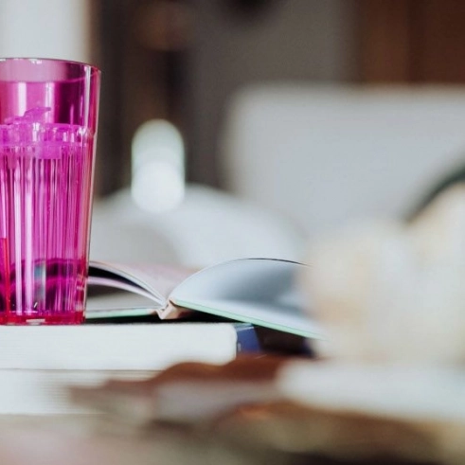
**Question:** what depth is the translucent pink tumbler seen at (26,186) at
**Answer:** 74.6 centimeters

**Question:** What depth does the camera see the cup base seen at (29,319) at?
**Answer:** 73.6 centimeters

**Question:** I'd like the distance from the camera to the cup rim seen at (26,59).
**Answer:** 73.4 centimeters

